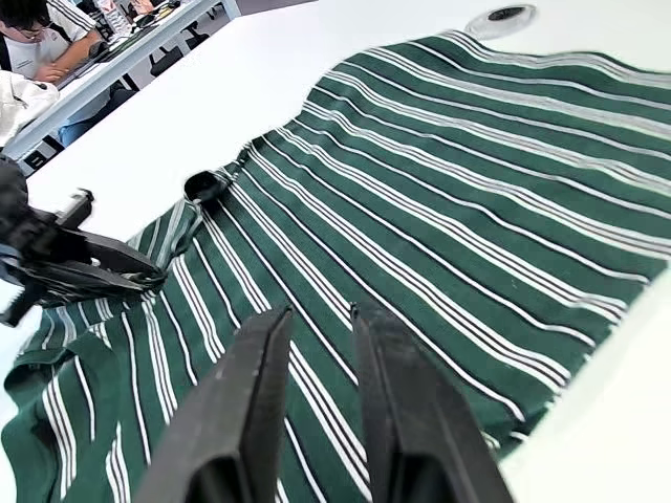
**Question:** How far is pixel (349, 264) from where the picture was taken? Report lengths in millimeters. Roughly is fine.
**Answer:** 208 mm

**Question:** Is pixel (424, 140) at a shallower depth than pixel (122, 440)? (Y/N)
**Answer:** N

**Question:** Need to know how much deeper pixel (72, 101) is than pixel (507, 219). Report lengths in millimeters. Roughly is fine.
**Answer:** 839 mm

